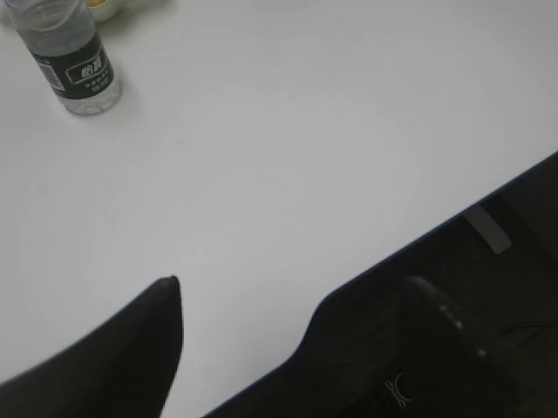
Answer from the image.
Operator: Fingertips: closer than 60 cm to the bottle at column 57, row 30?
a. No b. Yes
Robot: b.
